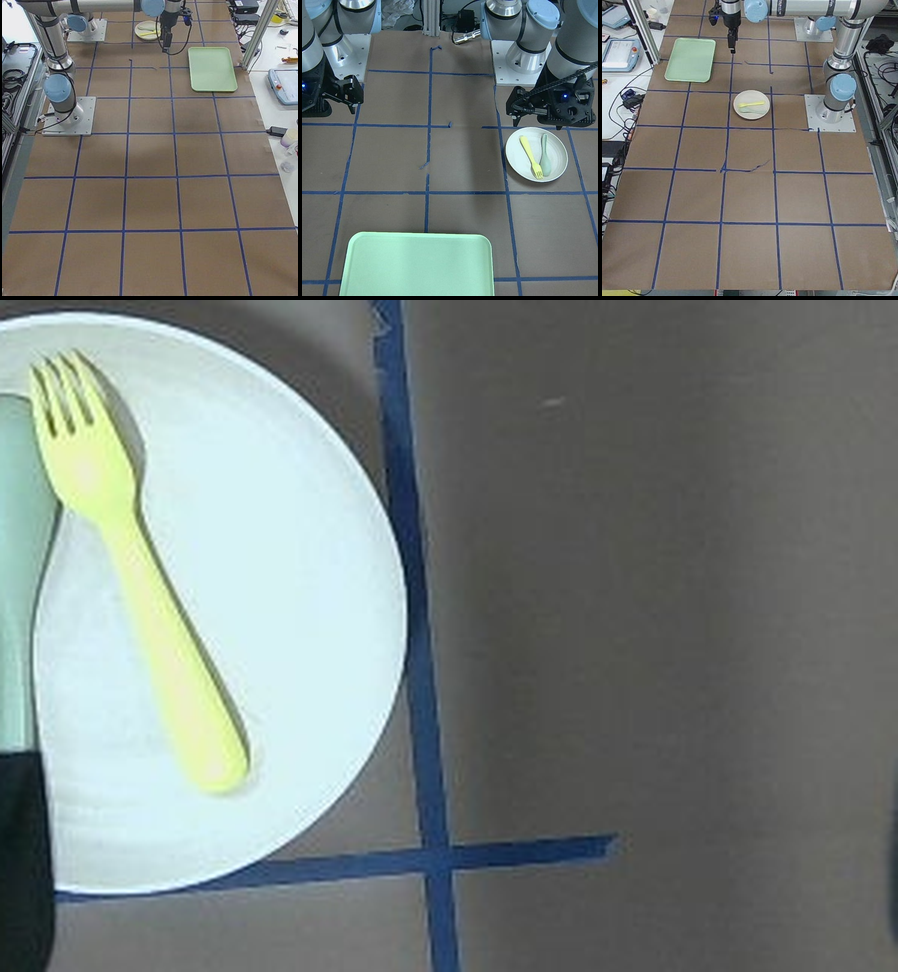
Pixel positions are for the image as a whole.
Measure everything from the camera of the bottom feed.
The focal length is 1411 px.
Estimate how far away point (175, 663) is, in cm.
46.5
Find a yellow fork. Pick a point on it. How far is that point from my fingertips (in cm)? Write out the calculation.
Where the fingertips would meet: at (469, 781), depth ≈ 15.9 cm
Yellow fork: at (137, 596), depth ≈ 46.0 cm
Forward = object depth − fingertip depth = 46.0 − 15.9 = 30.1 cm
Right of the fingertips ≈ -8.7 cm
Down from the fingertips ≈ 1.3 cm
Distance = √(forward² + right² + down²) = √(30.1² + (-8.7)² + 1.3²) = 31.4 cm
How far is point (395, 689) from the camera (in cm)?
45.9
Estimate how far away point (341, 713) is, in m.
0.470
